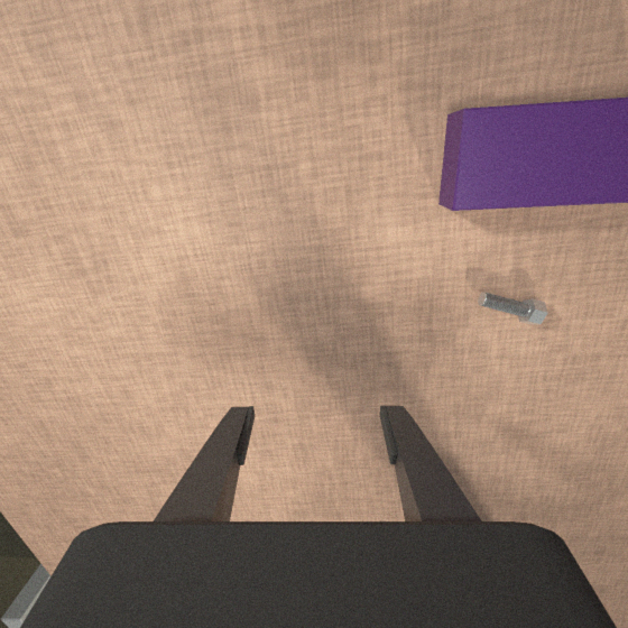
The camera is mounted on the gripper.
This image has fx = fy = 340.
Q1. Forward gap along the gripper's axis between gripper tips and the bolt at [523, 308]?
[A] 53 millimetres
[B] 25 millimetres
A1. A

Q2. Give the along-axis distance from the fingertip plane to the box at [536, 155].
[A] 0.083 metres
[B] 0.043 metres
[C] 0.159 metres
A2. B

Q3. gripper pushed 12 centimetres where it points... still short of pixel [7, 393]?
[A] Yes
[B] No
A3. B

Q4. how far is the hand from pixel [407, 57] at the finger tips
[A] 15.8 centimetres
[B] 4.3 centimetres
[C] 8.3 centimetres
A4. A

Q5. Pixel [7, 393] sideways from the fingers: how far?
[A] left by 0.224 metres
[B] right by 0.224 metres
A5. A

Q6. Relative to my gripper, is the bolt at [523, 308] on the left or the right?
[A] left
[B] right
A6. B

